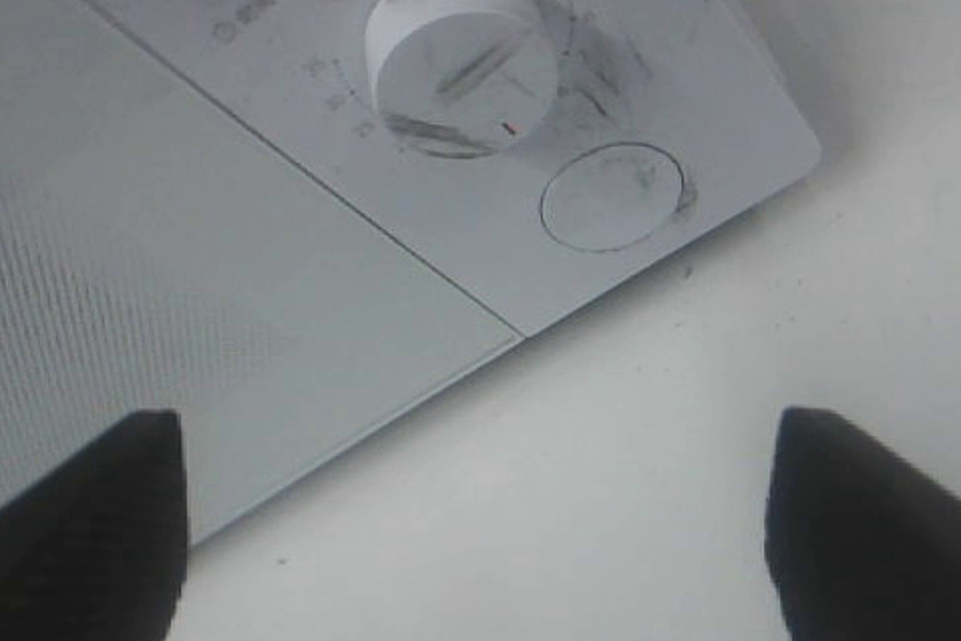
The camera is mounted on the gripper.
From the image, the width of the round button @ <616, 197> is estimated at 35 mm.
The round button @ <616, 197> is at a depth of 242 mm.
